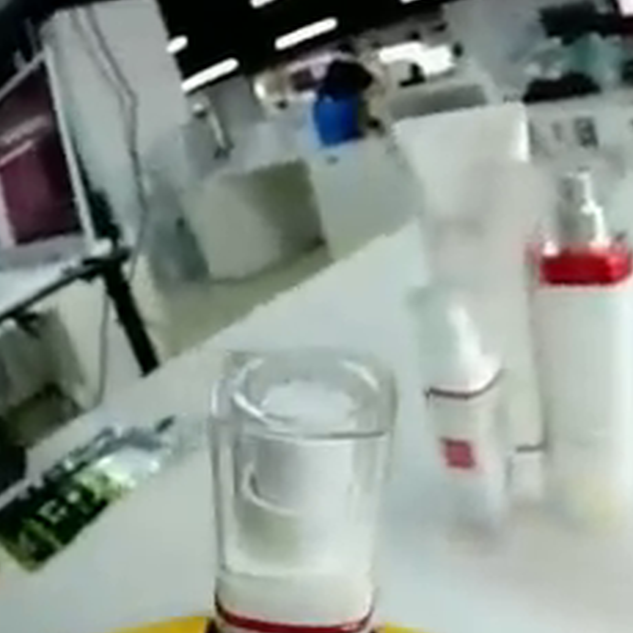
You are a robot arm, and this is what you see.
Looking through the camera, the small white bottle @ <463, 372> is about 22.2 cm away.
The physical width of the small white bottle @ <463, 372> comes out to 3.1 cm.
